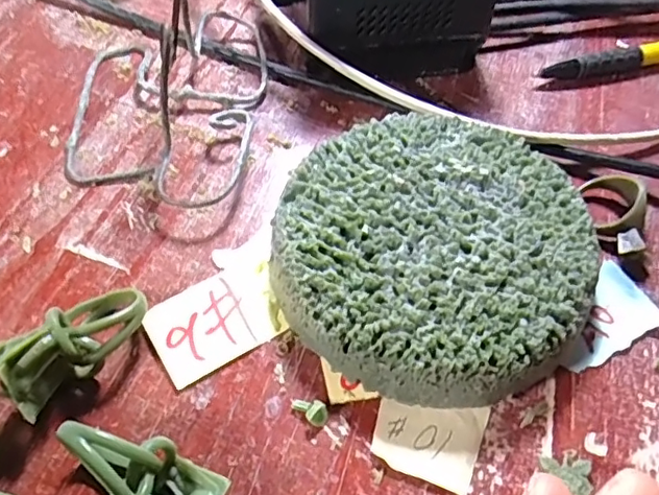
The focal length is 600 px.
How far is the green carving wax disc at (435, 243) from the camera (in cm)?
19.8
